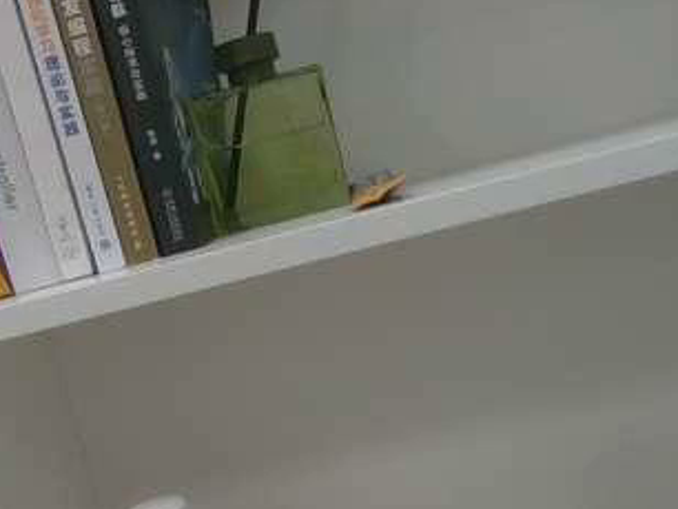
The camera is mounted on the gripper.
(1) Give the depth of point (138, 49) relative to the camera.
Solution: approximately 49.2 cm
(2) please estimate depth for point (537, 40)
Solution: approximately 68.9 cm
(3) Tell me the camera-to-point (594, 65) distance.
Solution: approximately 69.4 cm
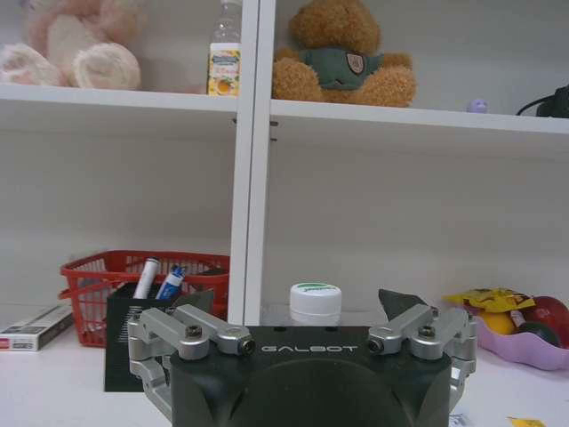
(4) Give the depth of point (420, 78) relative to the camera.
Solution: approximately 64.3 cm
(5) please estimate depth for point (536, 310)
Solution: approximately 56.4 cm
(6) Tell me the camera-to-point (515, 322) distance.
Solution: approximately 55.8 cm
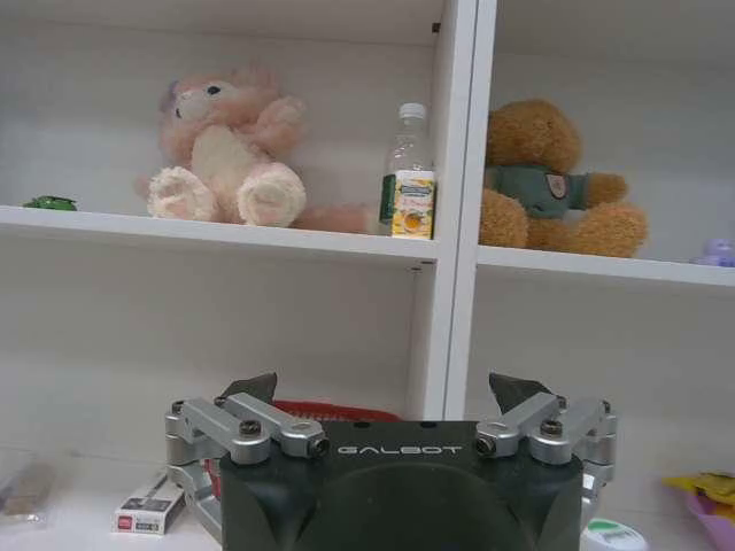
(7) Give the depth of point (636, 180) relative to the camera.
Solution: approximately 66.9 cm
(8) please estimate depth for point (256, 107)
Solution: approximately 60.4 cm
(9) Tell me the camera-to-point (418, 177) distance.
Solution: approximately 48.4 cm
